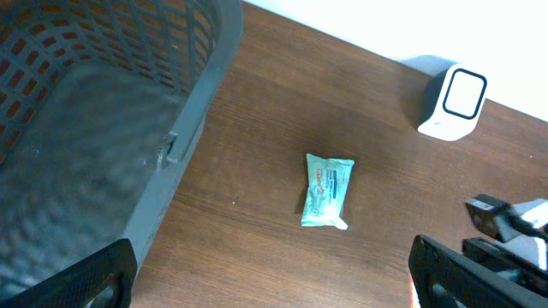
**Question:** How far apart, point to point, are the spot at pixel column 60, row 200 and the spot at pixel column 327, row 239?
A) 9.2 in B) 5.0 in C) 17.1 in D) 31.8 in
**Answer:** C

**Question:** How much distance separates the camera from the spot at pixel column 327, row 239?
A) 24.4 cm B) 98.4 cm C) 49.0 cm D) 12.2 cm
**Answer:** C

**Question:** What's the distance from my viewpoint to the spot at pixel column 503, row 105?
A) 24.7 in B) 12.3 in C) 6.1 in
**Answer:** A

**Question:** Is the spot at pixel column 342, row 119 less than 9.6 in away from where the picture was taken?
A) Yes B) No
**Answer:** B

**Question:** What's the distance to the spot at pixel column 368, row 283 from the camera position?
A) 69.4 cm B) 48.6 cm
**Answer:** B

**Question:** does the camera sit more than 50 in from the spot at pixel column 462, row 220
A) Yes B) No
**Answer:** B

